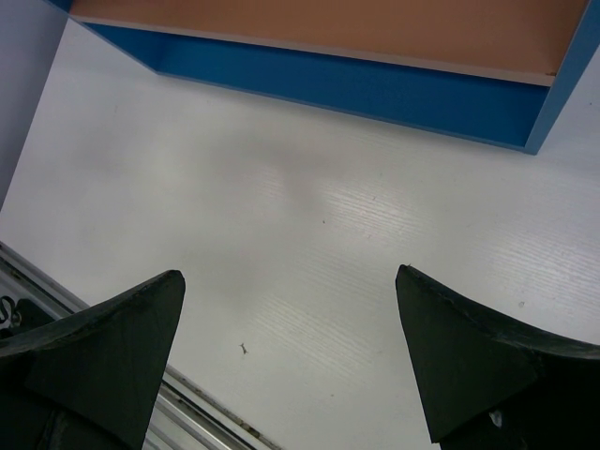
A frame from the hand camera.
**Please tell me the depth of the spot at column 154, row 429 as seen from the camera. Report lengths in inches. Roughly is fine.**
Approx. 18 in

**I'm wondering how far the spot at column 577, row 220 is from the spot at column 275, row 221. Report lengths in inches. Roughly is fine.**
Approx. 11 in

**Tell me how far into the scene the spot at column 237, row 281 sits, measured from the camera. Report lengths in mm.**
Approx. 437 mm

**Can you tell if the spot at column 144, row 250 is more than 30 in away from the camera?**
No

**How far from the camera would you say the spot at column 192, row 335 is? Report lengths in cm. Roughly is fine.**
Approx. 45 cm

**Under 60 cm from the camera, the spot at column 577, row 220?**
Yes

